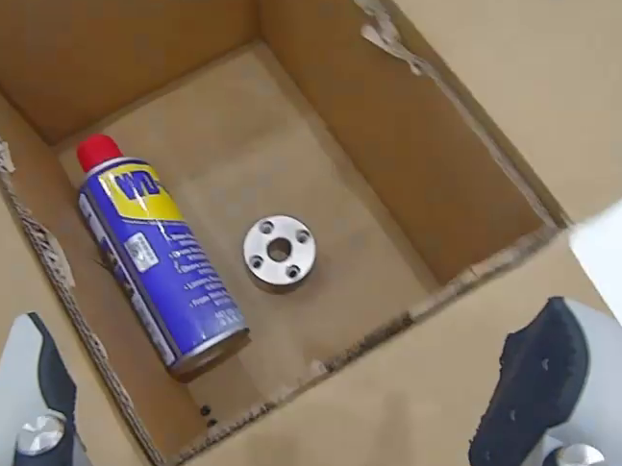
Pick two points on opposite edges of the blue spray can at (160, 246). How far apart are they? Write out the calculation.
Physical size ≈ 6.3 cm
Edge pixels: (114, 273), (190, 229)
Size in pixels = √((190 − 114)² + (273 − 229)²) = 88 px
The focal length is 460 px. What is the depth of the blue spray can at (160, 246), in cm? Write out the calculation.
Depth = focal length × physical size / size in pixels = 460 × 6.3 / 88 = 32.9 cm
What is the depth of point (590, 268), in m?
0.393
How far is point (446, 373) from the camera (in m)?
0.218
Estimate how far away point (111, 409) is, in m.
0.209
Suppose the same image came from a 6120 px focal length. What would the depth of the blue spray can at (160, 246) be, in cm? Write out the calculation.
Depth = focal length × physical size / size in pixels = 6120 × 6.3 / 88 = 438.1 cm
